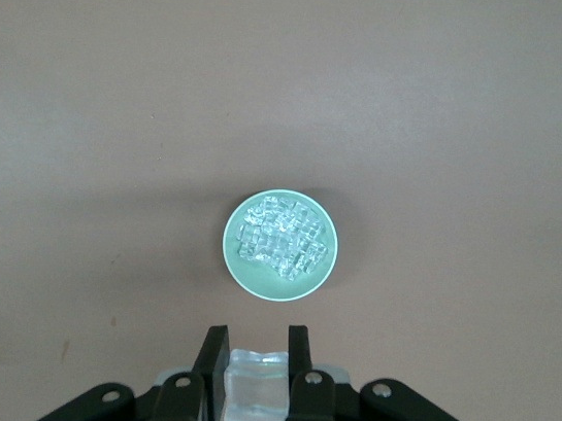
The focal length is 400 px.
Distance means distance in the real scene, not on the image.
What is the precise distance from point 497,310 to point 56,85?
0.641 m

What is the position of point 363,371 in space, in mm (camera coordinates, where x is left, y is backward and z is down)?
(-113, -548, 220)

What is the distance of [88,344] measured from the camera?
55.6cm

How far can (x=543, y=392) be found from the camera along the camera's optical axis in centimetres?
54.3

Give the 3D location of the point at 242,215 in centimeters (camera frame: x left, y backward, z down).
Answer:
(4.6, -48.9, 0.6)

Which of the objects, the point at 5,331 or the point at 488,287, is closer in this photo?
the point at 488,287

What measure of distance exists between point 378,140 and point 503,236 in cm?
20.4

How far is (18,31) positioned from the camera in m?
0.490

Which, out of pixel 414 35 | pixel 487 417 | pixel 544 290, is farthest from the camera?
pixel 487 417

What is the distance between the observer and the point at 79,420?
99 millimetres

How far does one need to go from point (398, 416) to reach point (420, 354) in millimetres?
491

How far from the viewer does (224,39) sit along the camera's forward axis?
1.581 ft

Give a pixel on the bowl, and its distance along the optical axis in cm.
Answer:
(240, 262), 48.7 cm

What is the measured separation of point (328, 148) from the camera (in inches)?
19.65

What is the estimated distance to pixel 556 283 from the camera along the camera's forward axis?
51.6cm

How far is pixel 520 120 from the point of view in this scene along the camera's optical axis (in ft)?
1.588

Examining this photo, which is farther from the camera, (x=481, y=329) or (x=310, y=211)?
(x=481, y=329)

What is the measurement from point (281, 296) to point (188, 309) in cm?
14.0
